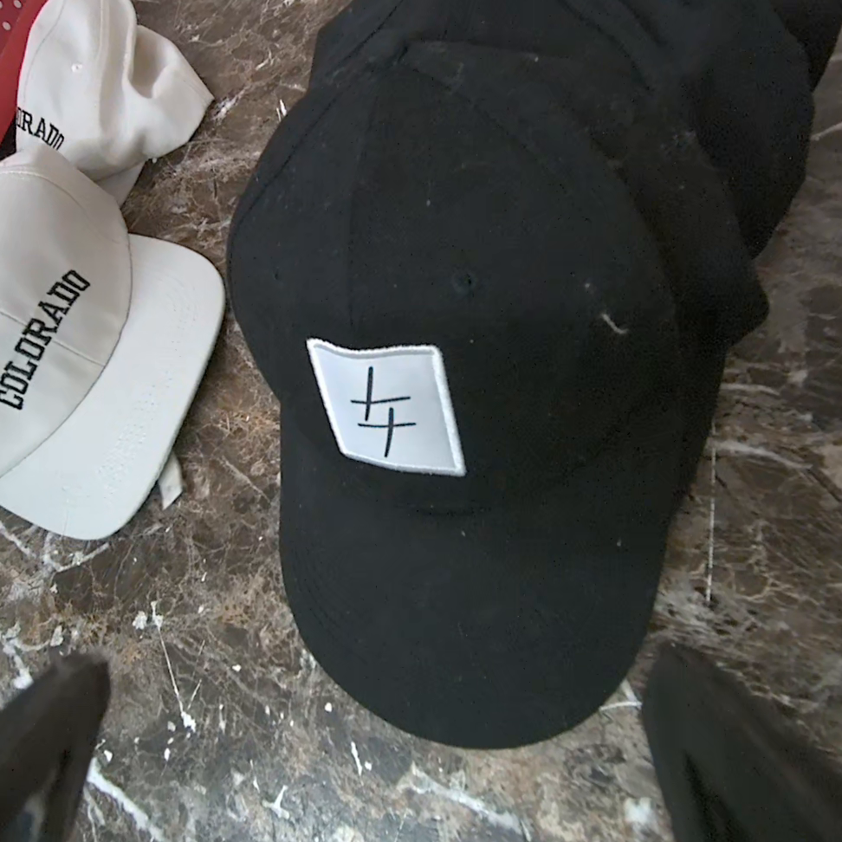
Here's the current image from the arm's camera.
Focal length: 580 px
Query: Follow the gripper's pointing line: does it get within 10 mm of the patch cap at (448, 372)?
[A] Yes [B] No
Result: B
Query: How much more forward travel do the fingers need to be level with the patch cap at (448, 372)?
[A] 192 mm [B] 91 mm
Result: B
